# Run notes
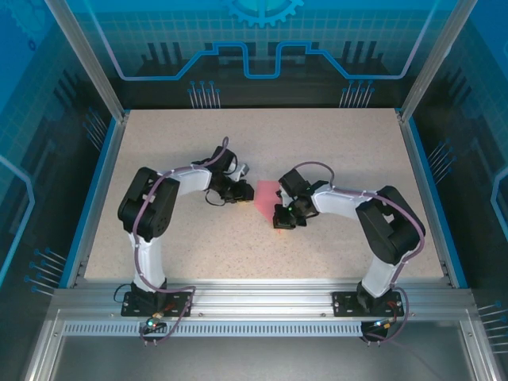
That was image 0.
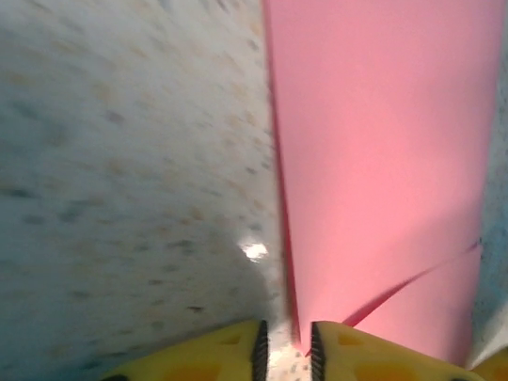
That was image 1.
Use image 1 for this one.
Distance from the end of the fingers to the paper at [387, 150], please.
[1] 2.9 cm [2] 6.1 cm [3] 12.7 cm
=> 2
